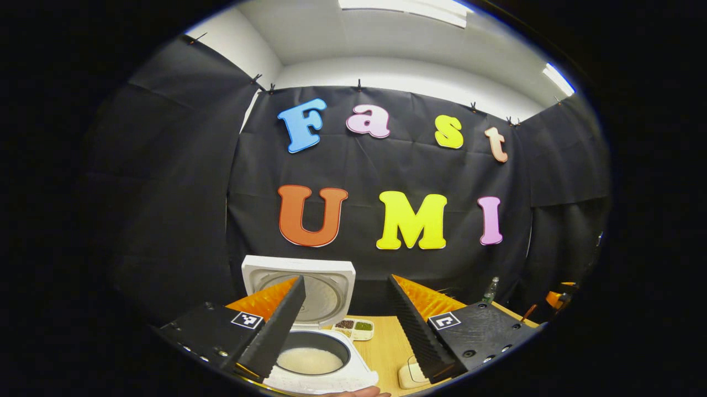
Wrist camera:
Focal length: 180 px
the point at x=222, y=116 distance from viewpoint = 23.4 in.
measured depth of the point at x=220, y=201 = 25.4 in.
closest between the point at x=237, y=144 and the point at x=402, y=282 = The point at x=402, y=282.
camera depth of the point at x=248, y=128 = 29.8 in.
